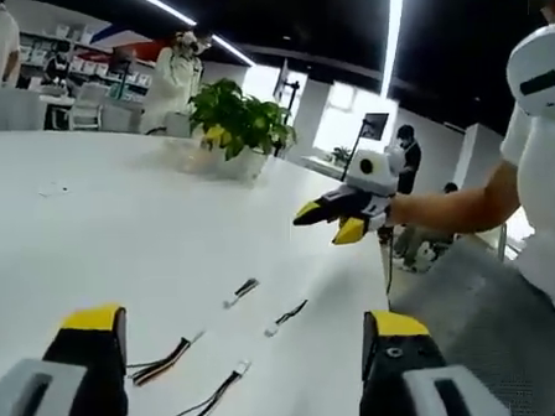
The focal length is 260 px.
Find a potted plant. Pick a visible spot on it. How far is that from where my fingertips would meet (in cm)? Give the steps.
Where the fingertips would meet: at (242, 293), depth ≈ 12.4 cm
Potted plant: at (244, 128), depth ≈ 81.4 cm
Ahead = object depth − fingertip depth = 81.4 − 12.4 = 69.0 cm
Right of the fingertips ≈ -0.6 cm
Down from the fingertips ≈ -25.6 cm
Total distance = √(ahead² + right² + down²) = √(69.0² + (-0.6)² + (-25.6)²) = 73.6 cm
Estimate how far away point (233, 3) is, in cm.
325.7
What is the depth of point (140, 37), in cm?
520.4
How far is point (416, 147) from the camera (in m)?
3.121
